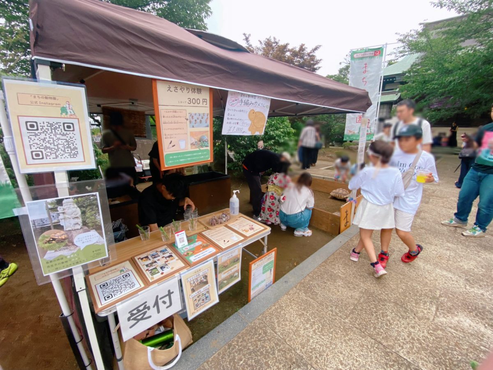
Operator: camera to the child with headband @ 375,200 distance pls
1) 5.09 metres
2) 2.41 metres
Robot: 2
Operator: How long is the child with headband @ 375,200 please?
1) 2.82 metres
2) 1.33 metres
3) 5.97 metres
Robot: 2
